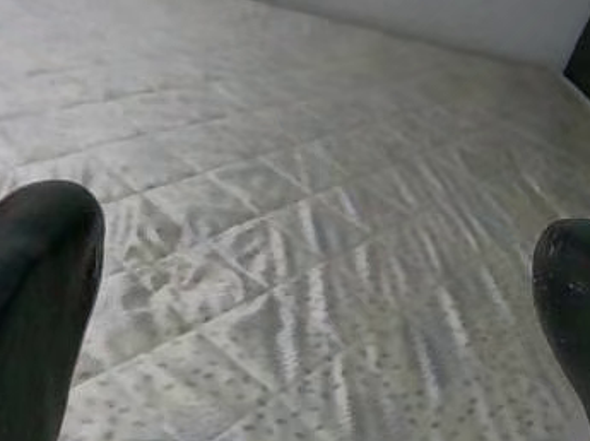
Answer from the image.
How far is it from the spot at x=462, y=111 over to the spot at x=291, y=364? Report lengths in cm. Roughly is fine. about 73 cm
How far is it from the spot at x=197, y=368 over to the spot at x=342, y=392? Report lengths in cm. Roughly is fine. about 12 cm
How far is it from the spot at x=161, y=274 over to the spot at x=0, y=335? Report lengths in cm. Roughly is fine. about 58 cm
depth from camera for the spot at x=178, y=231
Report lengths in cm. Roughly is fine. about 70 cm
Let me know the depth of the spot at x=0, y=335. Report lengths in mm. about 68 mm
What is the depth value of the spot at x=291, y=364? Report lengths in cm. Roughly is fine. about 60 cm
